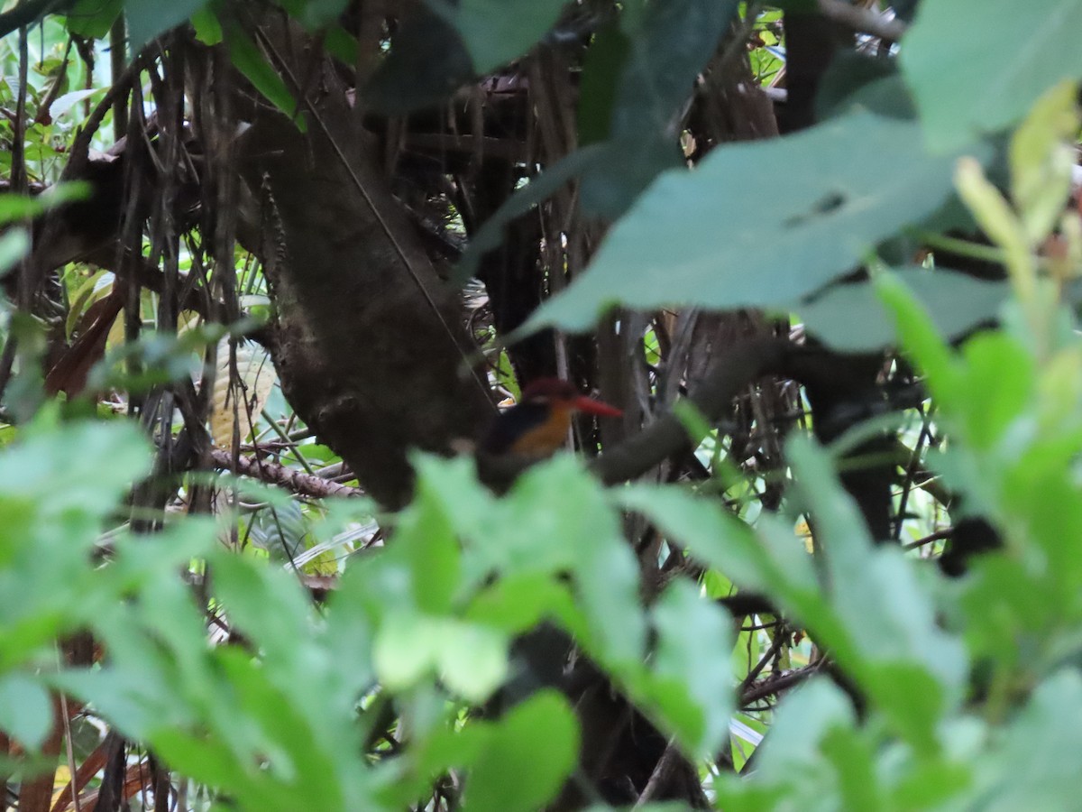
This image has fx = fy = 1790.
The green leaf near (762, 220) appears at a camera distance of 85.3 cm.
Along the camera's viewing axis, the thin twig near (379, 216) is 142.9 cm out.
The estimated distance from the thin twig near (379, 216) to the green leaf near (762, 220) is 62.5 cm.
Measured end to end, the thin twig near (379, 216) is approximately 35.5 cm.
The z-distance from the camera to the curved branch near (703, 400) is 110.4 cm.
